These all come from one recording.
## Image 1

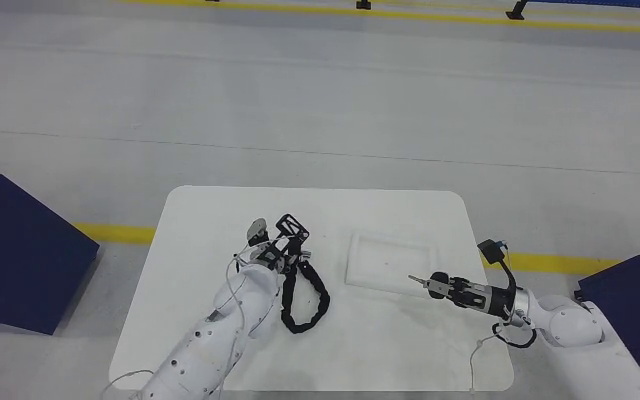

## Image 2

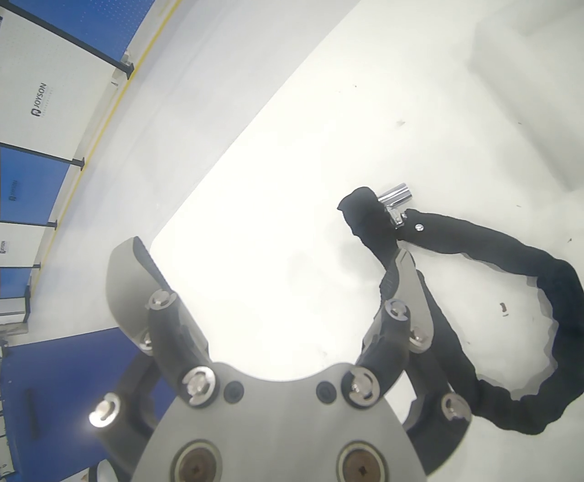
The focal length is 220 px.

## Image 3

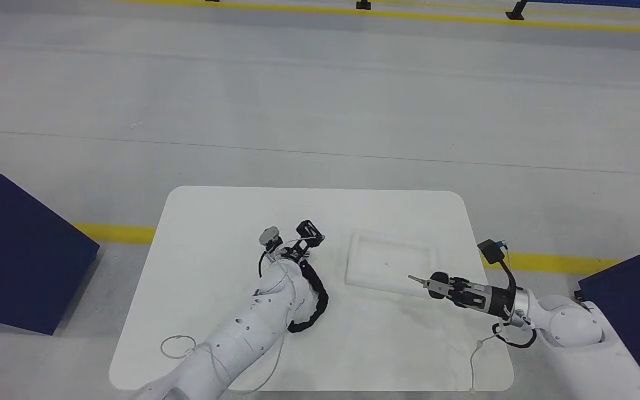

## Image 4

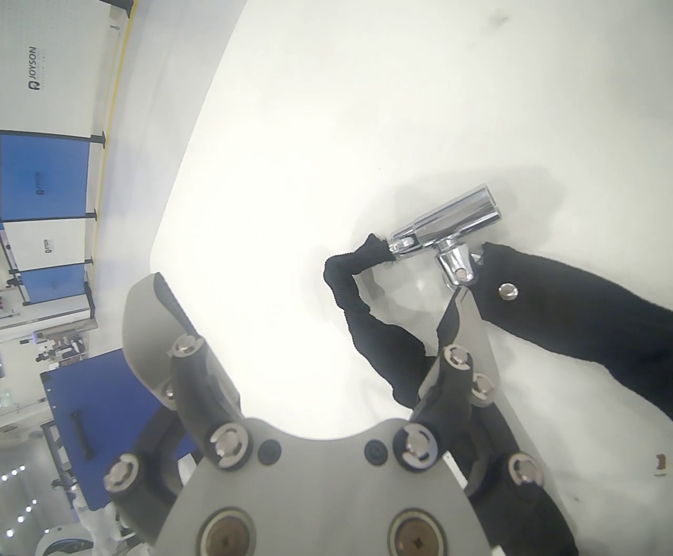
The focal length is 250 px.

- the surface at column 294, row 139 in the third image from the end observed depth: 31.1 centimetres
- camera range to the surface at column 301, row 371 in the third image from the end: 27.8 centimetres
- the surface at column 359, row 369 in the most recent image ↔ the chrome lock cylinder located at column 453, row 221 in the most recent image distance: 12.1 centimetres
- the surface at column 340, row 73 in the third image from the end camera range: 28.0 centimetres
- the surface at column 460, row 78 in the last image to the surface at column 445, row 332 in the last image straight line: 11.9 centimetres
